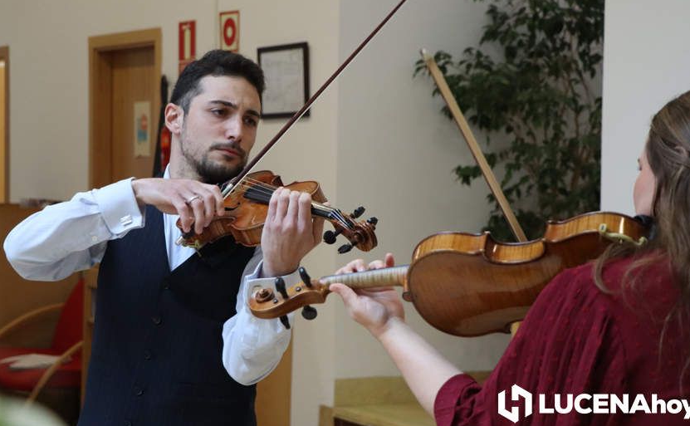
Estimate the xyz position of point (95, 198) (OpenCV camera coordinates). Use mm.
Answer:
(-485, -29, 1789)

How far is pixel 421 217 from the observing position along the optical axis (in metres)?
4.34

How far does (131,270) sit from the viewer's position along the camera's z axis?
6.21 ft

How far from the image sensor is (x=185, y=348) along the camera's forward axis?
1.83 metres

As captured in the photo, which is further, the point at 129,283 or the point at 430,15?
the point at 430,15

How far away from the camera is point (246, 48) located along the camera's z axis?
4575 millimetres

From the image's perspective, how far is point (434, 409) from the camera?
1.20 meters

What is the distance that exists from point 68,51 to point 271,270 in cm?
462

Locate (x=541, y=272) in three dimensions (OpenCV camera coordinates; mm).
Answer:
(269, 82, 1247)

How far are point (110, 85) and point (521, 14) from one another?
2.68 metres

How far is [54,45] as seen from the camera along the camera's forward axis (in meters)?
6.01

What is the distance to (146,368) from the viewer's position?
181 centimetres

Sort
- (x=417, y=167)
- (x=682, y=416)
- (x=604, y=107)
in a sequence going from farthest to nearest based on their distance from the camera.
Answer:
(x=417, y=167) → (x=604, y=107) → (x=682, y=416)

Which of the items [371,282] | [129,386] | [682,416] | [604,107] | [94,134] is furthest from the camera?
[94,134]

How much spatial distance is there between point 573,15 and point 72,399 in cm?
317

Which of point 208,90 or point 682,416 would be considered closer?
point 682,416

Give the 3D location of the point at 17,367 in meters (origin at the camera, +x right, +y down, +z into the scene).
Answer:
(-1.57, 0.74, 4.41)

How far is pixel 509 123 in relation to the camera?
4.49 meters

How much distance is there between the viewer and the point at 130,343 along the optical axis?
1832 millimetres

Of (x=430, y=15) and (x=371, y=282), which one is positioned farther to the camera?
(x=430, y=15)

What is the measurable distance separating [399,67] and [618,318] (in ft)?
10.8

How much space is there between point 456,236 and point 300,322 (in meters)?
3.06

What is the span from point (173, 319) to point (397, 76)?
8.58ft
